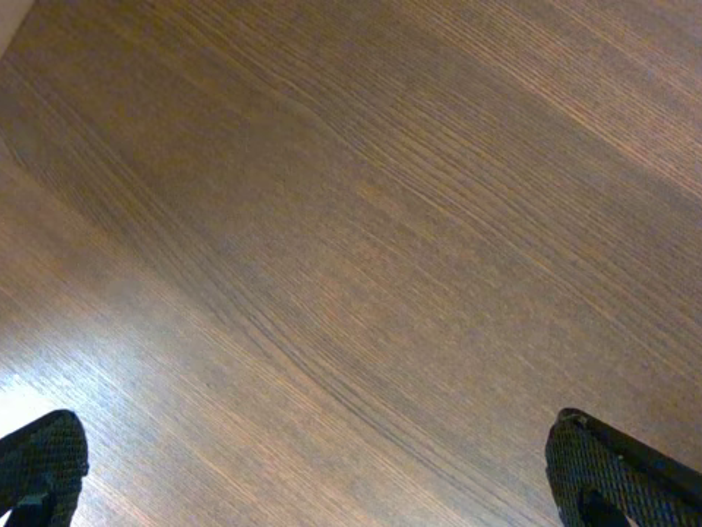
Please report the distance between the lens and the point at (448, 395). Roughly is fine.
Seen from the camera, the point at (448, 395) lies at a depth of 36 centimeters.

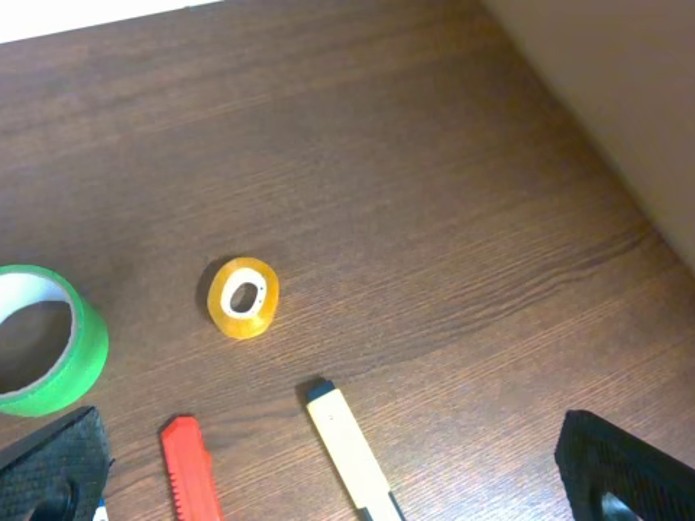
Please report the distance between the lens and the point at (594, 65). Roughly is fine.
Seen from the camera, the point at (594, 65) lies at a depth of 46 centimeters.

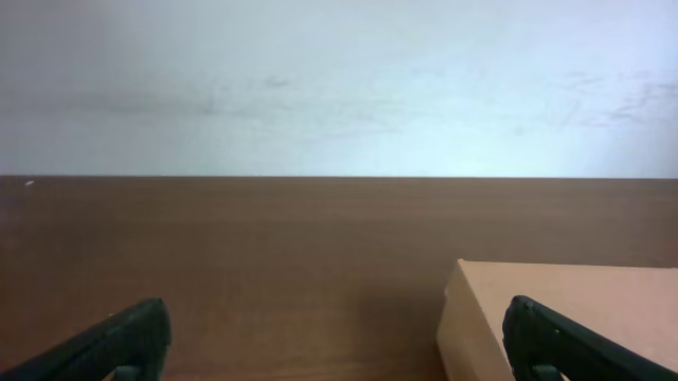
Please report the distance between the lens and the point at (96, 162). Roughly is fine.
Seen from the camera, the point at (96, 162) lies at a depth of 60 centimeters.

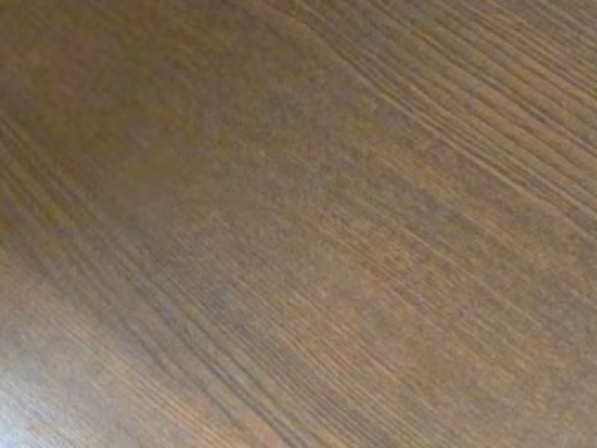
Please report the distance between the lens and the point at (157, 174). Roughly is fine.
Seen from the camera, the point at (157, 174) lies at a depth of 39 centimeters.

